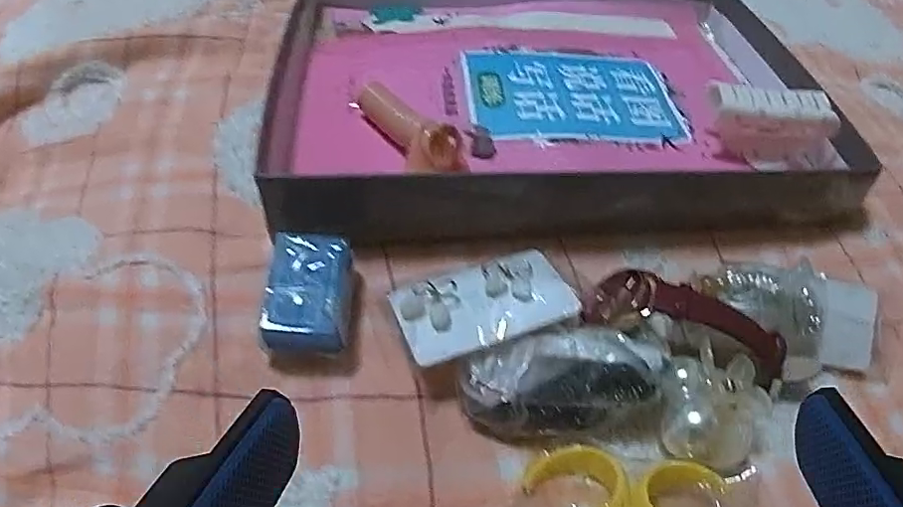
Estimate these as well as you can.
Input: Could you check which is nearer to the camera, the dark shallow box located at (545, 205) or the bag? Reply in plain English.
Output: Pretty sure it's the bag.
Input: Can you tell me which is farther away, the dark red watch or the orange tube? Reply in plain English.
Output: The farther one is the orange tube.
Input: how long the earring card located at (482, 301) in real life
No need to be exact. Reply in plain English.
Output: I make the earring card located at (482, 301) about 7 cm.
Input: Checking: how far is the small blue box located at (308, 291) from my camera right now? No need to be exact. Reply in plain English.
Output: 21 cm.
Input: Which is further off, the earring card located at (482, 301) or the blue printed card located at (575, 100)? Reply in plain English.
Output: The blue printed card, it's more distant.
